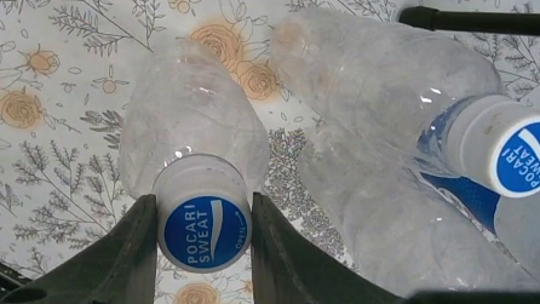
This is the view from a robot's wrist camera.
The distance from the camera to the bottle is 18.5cm.
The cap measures 2.6cm across.
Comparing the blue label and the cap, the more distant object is the blue label.
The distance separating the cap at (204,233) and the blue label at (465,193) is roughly 20.5cm.
